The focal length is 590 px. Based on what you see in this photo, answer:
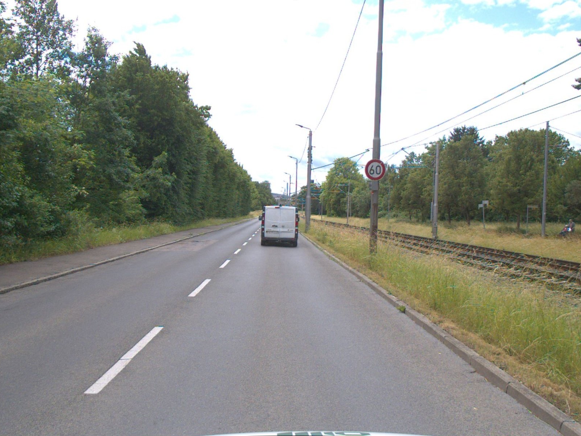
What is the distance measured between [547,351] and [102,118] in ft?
88.8

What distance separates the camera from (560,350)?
19.4ft

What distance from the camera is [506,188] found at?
53.7 m

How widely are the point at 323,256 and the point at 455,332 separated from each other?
1567 centimetres

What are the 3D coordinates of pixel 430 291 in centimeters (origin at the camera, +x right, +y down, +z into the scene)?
(244, 122, 1024)

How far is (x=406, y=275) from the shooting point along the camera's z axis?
507 inches

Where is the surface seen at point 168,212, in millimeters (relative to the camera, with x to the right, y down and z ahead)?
(-9367, -418, 45081)

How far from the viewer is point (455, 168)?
70043mm

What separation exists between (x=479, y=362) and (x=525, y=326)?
79 cm

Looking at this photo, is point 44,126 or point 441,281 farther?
point 44,126

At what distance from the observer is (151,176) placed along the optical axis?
118ft

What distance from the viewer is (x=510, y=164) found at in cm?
5470

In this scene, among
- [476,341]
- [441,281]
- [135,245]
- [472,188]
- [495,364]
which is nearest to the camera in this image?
[495,364]

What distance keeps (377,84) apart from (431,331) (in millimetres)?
10165

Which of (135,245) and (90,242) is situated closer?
(90,242)

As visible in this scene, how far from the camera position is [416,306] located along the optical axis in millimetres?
9559

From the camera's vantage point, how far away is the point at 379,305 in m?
10.3

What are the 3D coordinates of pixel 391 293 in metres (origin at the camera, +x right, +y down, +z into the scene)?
(1.95, 1.38, 11.37)

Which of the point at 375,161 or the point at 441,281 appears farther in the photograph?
the point at 375,161

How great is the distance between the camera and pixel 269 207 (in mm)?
28450

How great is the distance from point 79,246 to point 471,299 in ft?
52.1

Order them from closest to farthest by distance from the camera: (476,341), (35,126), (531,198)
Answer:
(476,341) → (35,126) → (531,198)

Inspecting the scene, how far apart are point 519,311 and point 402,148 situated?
1835 inches
